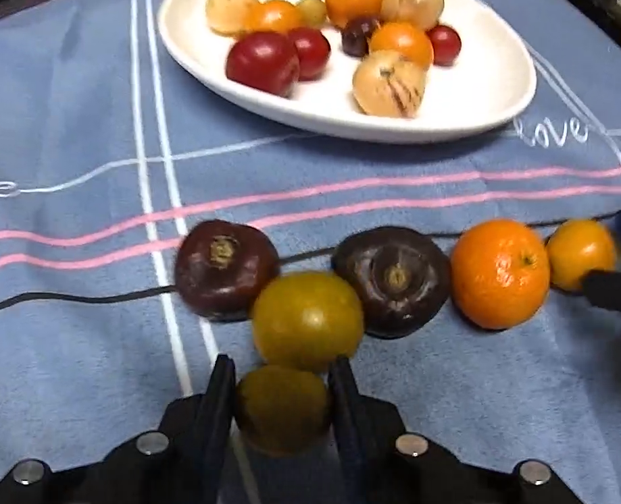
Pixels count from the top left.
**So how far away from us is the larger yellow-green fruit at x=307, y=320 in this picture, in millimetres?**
130

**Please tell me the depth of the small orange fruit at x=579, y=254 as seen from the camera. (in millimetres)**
168

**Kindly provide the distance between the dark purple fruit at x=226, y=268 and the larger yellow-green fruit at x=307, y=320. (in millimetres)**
41

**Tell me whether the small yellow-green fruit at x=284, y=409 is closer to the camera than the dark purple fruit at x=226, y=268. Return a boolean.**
True

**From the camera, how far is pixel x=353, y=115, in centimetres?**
17.8

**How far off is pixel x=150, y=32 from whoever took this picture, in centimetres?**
26.4

